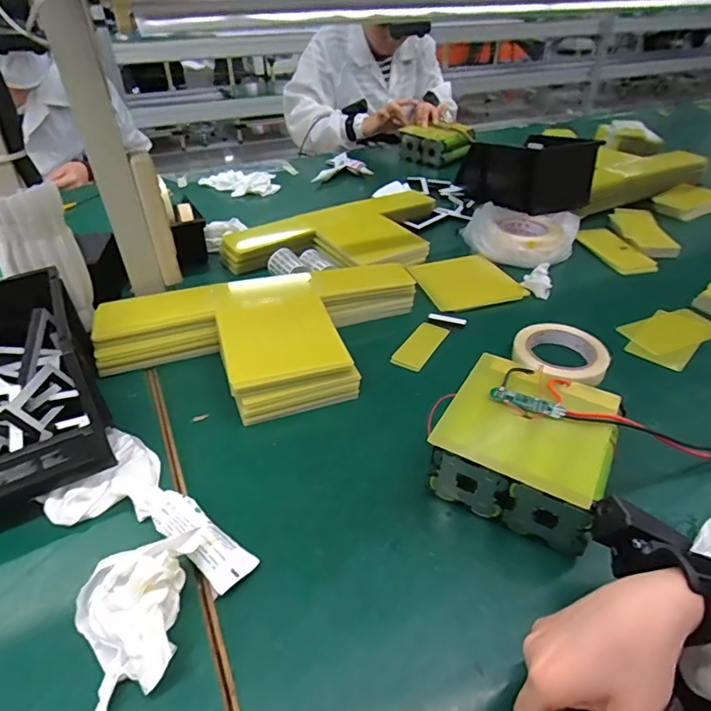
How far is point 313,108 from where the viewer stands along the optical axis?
130.1 centimetres

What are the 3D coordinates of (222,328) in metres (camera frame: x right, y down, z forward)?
(-0.166, -0.033, 0.616)

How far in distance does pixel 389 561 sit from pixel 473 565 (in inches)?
2.78

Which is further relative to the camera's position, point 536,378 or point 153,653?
point 536,378

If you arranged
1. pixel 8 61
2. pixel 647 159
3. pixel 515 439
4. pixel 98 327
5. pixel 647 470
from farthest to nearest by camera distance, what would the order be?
pixel 647 159, pixel 8 61, pixel 98 327, pixel 647 470, pixel 515 439

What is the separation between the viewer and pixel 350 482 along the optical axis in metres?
0.476

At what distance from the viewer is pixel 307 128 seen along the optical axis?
4.284ft

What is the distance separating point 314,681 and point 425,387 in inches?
13.04

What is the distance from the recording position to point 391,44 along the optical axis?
1.195m

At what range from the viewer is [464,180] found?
41.88 inches

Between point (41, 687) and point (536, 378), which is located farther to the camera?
point (536, 378)

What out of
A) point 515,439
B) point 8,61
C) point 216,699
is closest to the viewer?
point 216,699

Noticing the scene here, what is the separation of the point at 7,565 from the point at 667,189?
1.213 meters

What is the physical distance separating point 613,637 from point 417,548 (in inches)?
6.56

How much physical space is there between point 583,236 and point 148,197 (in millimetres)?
711

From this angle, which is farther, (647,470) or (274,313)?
(274,313)

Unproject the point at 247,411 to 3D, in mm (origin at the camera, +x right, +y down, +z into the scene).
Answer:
(-115, 60, 527)

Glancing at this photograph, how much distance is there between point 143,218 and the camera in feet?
1.999

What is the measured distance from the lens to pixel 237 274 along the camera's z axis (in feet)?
2.587

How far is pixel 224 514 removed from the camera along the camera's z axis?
441 mm

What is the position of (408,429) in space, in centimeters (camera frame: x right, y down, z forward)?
(5.8, 8.1, 54.5)

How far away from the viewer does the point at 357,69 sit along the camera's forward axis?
4.234ft

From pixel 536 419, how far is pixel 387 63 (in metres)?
1.182
